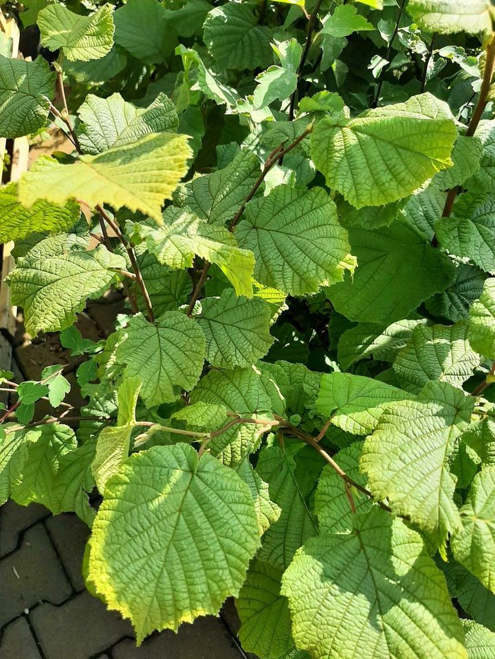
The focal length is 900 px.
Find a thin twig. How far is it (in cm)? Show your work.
Position in the image: (102, 209)
Endpoints: (56, 67), (151, 320)
Size in the image = √((151 - 56)² + (320 - 67)²) = 270 px
Real size ≈ 20.7 cm
Depth = focal length × real size / size in the image = 900 × 20.7 / 270 = 69.0 cm
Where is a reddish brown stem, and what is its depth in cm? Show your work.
Position in the image: (237, 216)
Endpoints: (186, 312), (309, 125)
Size in the image = √((309 - 186)² + (312 - 125)²) = 224 px
Real size ≈ 16.8 cm
Depth = focal length × real size / size in the image = 900 × 16.8 / 224 = 67.5 cm
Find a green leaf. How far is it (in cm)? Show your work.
Position in the image: (180, 533)
Endpoints: (137, 642), (207, 455)
Size in the image = √((207 - 137)² + (642 - 455)²) = 200 px
Real size ≈ 13.3 cm
Depth = focal length × real size / size in the image = 900 × 13.3 / 200 = 59.9 cm
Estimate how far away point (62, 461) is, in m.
0.793
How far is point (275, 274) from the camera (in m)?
0.660
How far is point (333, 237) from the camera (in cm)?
65.5
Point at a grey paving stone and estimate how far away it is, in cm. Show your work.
Position in the image: (69, 544)
Endpoints: (62, 513), (80, 590)
Size in the image = √((80 - 62)² + (590 - 513)²) = 79 px
Real size ≈ 9.2 cm
Depth = focal length × real size / size in the image = 900 × 9.2 / 79 = 104.8 cm
